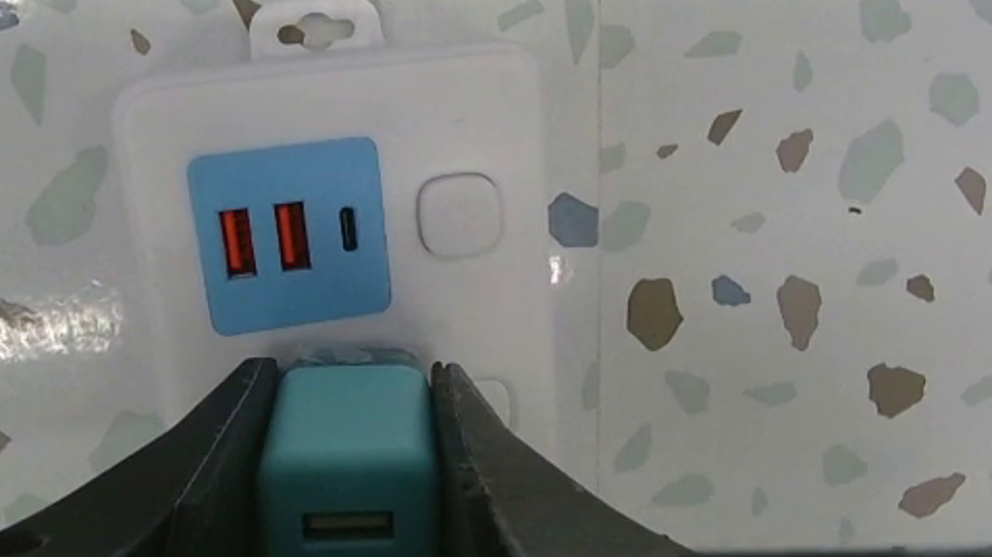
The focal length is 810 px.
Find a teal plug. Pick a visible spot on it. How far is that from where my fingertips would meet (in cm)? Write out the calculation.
Where the fingertips would meet: pixel (353, 377), depth ≈ 14.8 cm
Teal plug: pixel (350, 476), depth ≈ 11.0 cm
Forward = object depth - fingertip depth = 11.0 - 14.8 = -3.8 cm
Right of the fingertips ≈ 0.2 cm
Down from the fingertips ≈ 0.7 cm
Straight-line distance = √(forward² + right² + down²) = √((-3.8)² + 0.2² + 0.7²) = 3.9 cm
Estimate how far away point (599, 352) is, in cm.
19.9
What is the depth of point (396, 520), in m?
0.111
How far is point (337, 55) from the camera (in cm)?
14.2
